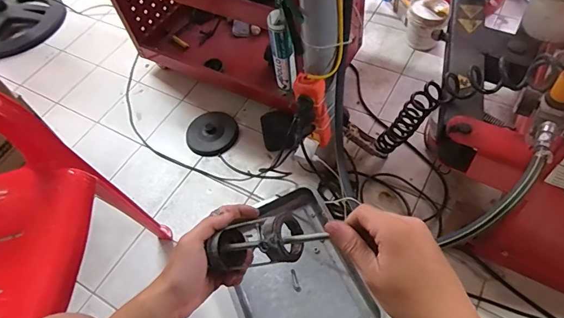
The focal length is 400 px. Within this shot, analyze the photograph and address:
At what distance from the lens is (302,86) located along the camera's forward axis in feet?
2.62

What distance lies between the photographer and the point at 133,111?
1441 mm

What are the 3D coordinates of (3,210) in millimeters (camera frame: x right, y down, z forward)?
(-490, 91, 712)

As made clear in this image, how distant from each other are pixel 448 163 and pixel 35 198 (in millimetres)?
765

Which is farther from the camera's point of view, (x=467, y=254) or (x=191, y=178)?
(x=191, y=178)

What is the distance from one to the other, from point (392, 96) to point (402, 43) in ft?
0.94

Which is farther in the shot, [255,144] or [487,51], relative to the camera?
[255,144]

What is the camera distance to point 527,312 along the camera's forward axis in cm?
88.0

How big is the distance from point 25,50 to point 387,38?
5.266ft

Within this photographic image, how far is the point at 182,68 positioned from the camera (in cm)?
151.8

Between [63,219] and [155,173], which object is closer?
[63,219]

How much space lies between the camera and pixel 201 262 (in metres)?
0.42

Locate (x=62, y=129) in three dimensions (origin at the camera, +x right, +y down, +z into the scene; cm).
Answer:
(-80.0, -10.8, 146.5)

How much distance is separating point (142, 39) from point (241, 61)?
374 mm

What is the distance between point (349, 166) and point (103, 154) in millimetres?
803

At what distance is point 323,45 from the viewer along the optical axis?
75.0cm

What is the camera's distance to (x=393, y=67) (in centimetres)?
136.6

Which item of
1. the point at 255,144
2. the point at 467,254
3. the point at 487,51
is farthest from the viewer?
the point at 255,144

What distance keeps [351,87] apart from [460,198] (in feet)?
1.62

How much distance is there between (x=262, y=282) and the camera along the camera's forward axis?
0.98 metres

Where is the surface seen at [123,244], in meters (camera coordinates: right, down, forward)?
(-0.442, 0.239, 1.122)

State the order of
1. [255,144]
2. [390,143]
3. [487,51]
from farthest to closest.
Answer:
[255,144] > [390,143] > [487,51]

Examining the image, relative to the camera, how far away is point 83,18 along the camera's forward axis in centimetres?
191.0
